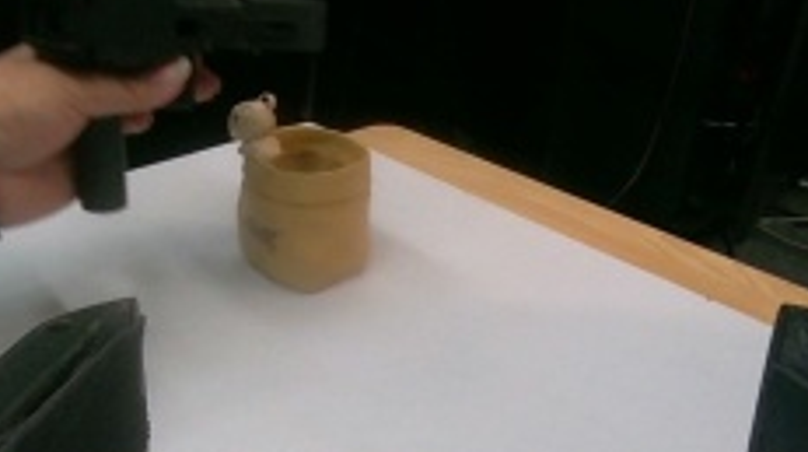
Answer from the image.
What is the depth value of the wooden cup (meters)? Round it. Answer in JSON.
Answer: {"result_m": 0.42}
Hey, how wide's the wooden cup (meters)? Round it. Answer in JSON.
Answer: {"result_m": 0.07}
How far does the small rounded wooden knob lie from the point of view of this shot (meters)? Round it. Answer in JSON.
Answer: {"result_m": 0.43}
